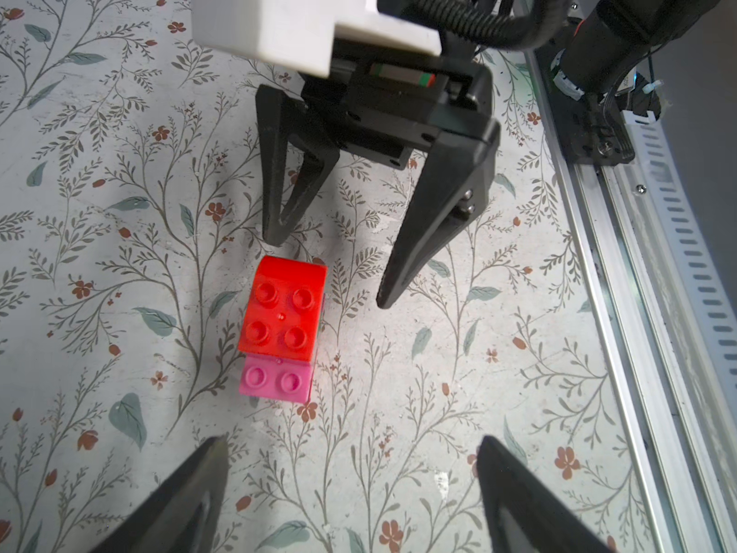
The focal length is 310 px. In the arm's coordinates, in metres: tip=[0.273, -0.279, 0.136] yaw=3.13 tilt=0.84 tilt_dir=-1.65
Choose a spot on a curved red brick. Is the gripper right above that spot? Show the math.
Curved red brick: pixel (283, 310)
Where the gripper would land: (334, 425)
Offset right in the picture ≈ -0.030 m
Offset up in the picture ≈ 0.054 m
Picture right, in the arm's axes = (cos(yaw), sin(yaw)) = (cos(3.13), sin(3.13)) = (-1.000, 0.012)
Picture up, in the arm's axes = (-sin(yaw), cos(yaw)) = (-0.012, -1.000)
Move = offset right × picture right + offset up × picture up = -0.030 × (-1.000, 0.012) + 0.054 × (-0.012, -1.000) = (0.029, -0.054) m
Goal = tip + move = (0.273, -0.279) + (0.029, -0.054) = (0.302, -0.333) m
Length of the move = √(0.029² + (-0.054)²) = 0.061 m
Lined up (within 0.02 m)? 0.061 ≥ 0.02, so no
